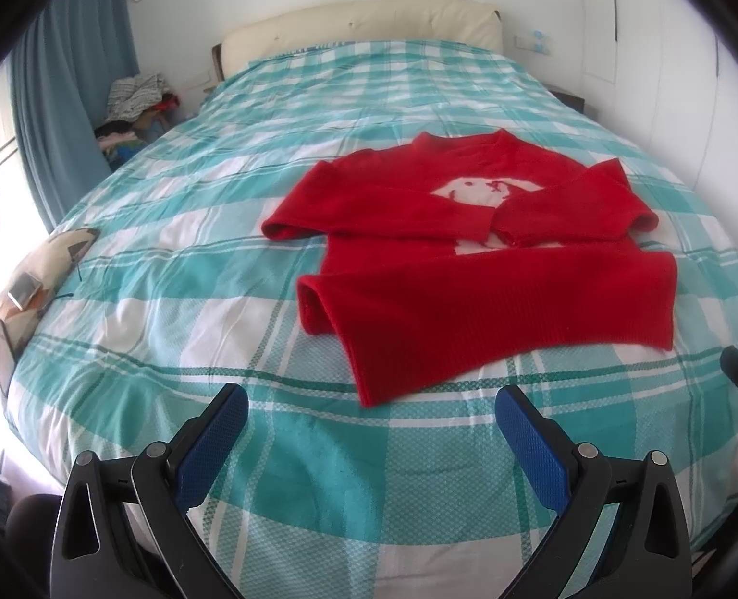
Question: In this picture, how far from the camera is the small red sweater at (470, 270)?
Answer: 19.8 cm

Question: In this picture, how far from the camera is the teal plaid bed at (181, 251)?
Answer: 31.4 cm

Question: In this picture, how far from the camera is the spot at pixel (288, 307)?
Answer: 23.4 cm

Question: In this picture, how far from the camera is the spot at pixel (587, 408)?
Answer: 13.9 cm

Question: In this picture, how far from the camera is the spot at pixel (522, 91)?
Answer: 75.4 cm

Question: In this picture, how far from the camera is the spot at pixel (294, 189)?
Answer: 31.5 cm

